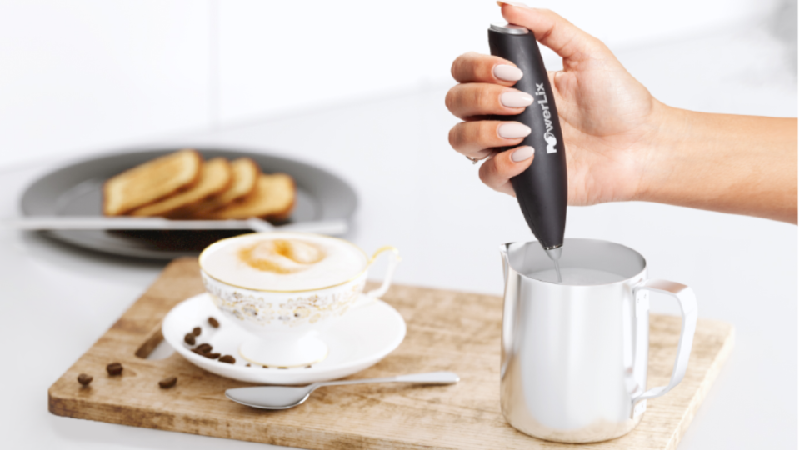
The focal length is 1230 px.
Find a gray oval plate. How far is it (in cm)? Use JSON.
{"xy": [171, 243], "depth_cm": 97.2}
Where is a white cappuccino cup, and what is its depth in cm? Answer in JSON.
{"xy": [287, 290], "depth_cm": 72.4}
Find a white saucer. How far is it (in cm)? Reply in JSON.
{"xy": [340, 340], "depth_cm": 79.7}
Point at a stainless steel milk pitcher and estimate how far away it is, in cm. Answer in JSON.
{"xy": [582, 342], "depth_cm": 66.6}
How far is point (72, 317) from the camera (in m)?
0.875
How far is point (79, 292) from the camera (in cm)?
91.7
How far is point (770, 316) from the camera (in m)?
0.910
